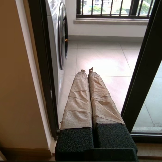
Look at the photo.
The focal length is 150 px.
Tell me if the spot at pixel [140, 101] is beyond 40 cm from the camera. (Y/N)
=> Y
